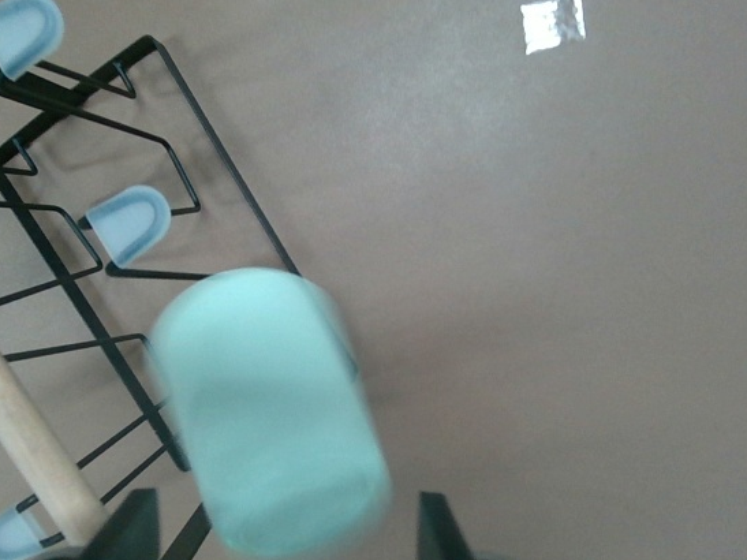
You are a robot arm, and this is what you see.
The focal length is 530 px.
how far to strafe and how far to raise or lower to aim at the light blue cup located at (x=256, y=368) Answer: 13 mm left and 40 mm up
How far is the light blue cup located at (x=256, y=368) in front of your fingers, counting only the gripper's forward direction? Answer: Around 24 mm
